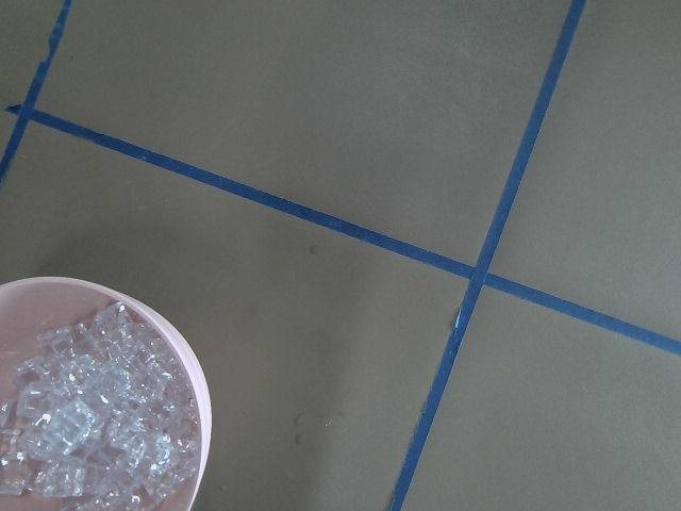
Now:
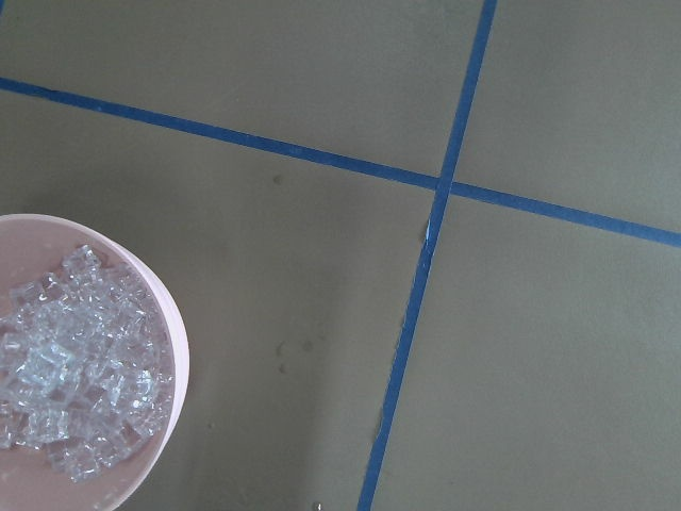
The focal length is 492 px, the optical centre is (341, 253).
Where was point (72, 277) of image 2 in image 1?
[103, 333]
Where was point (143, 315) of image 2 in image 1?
[169, 378]
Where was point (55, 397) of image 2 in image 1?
[74, 454]
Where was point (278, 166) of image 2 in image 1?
[315, 237]
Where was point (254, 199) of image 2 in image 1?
[289, 267]
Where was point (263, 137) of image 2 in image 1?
[304, 207]
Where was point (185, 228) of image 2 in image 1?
[217, 287]
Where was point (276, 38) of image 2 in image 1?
[327, 109]
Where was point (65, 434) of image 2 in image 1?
[80, 492]
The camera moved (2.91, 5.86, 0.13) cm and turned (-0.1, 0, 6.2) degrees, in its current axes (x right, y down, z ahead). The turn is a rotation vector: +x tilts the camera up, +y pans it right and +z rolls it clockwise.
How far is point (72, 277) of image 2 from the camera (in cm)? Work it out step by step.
In image 1: (103, 333)
Lens distortion: small
Corrected for the turn = (103, 333) rotated by (0.1, 0, -6.2) degrees = (113, 357)
Parallax in y = 357 - 277 = 80 px
Pixels from centre = 357 - 253 = 104 px
Depth = (focal length * move down - pixels from centre * move ahead) / parallax = (492 * 5.86 - 104 * 0.13) / 80 = (2883.12 - 13.52) / 80 = 2869.6 / 80 = 35.9 cm
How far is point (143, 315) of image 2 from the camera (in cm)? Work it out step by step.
In image 1: (169, 378)
Lens distortion: small
Corrected for the turn = (169, 378) rotated by (0.1, 0, -6.2) degrees = (184, 395)
Parallax in y = 395 - 315 = 80 px
Pixels from centre = 395 - 253 = 142 px
Depth = (focal length * move down - pixels from centre * move ahead) / parallax = (492 * 5.86 - 142 * 0.13) / 80 = (2883.12 - 18.46) / 80 = 2864.66 / 80 = 35.8 cm
